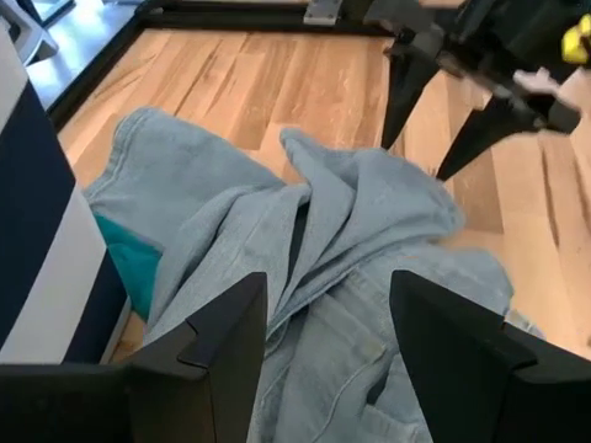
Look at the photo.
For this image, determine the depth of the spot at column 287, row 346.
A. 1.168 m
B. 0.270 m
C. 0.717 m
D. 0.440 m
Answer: B. 0.270 m
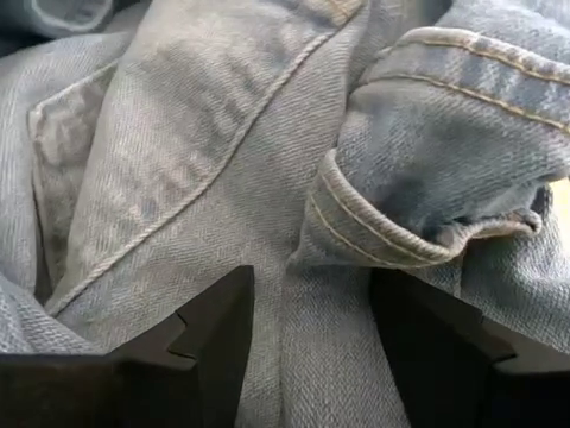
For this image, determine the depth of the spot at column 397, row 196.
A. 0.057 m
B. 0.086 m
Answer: B. 0.086 m
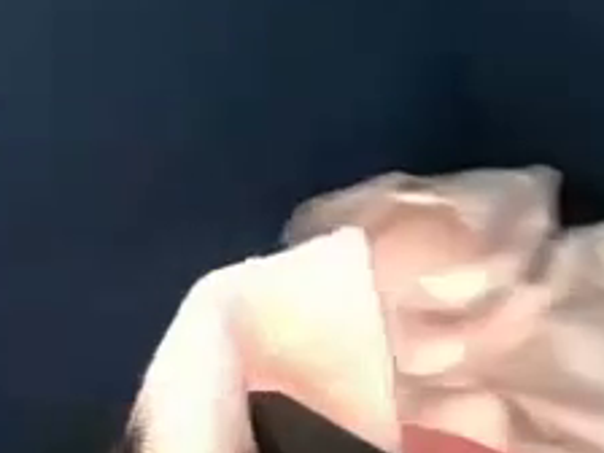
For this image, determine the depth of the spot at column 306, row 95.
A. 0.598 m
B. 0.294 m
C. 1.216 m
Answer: B. 0.294 m
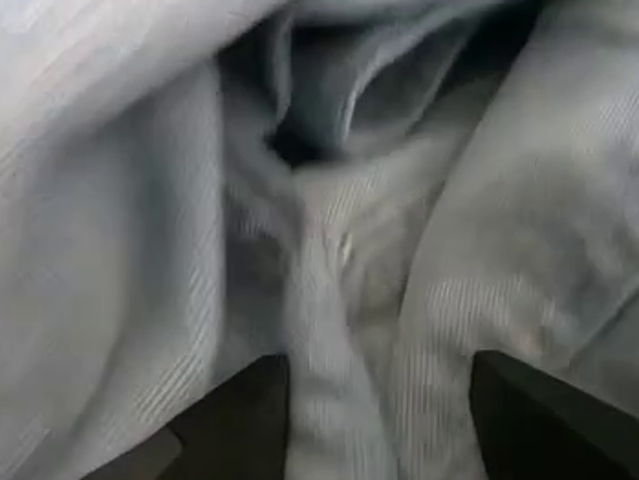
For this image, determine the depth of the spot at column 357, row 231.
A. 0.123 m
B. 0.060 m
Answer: A. 0.123 m
